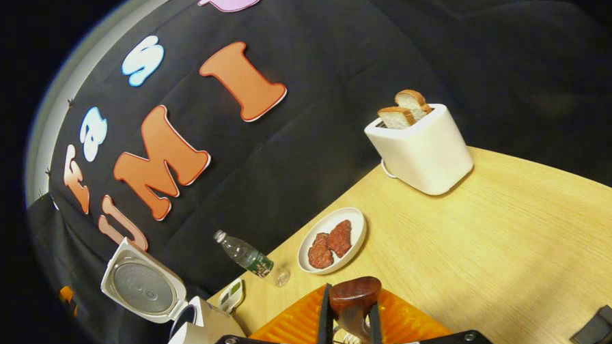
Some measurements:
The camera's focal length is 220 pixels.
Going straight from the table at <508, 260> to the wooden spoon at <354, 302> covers 9in.
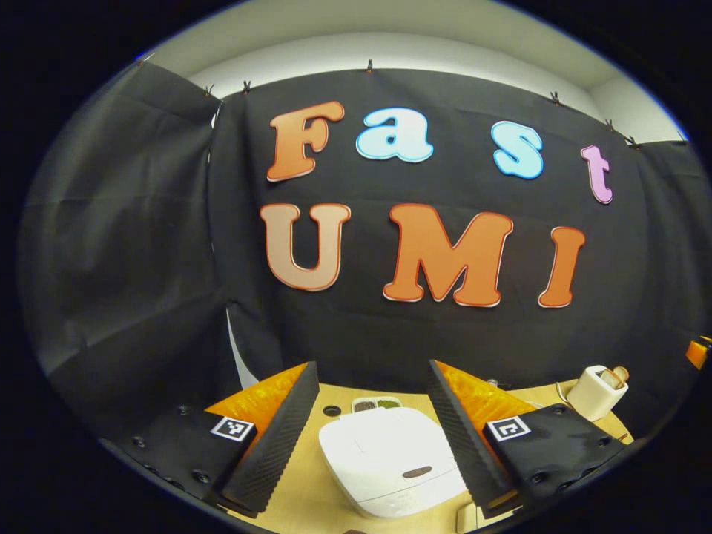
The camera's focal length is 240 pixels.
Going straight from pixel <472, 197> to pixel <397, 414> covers 25in.
